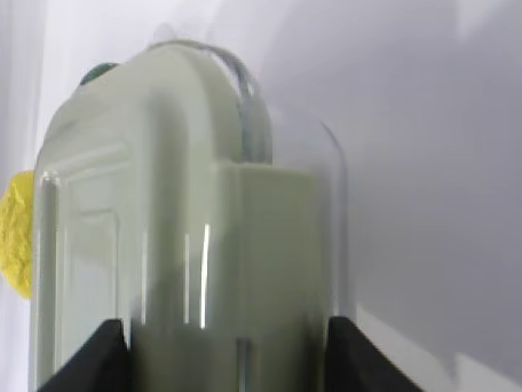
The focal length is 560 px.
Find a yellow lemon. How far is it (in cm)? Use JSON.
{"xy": [14, 214], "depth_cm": 27.1}
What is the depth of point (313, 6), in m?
0.166
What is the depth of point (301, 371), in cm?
10.5
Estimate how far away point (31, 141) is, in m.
0.379
